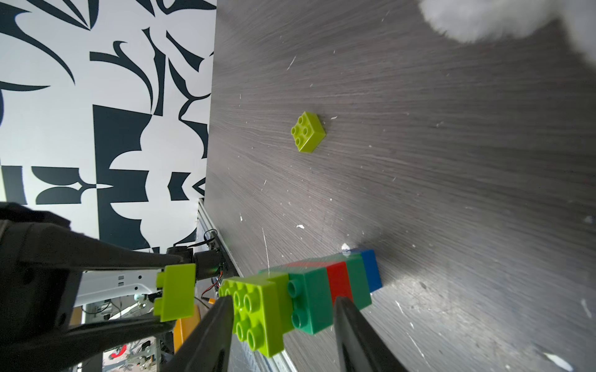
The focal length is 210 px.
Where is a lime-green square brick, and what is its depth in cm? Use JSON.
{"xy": [307, 130], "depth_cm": 23.8}
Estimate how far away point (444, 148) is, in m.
0.147
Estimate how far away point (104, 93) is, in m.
0.572
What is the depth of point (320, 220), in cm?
25.2
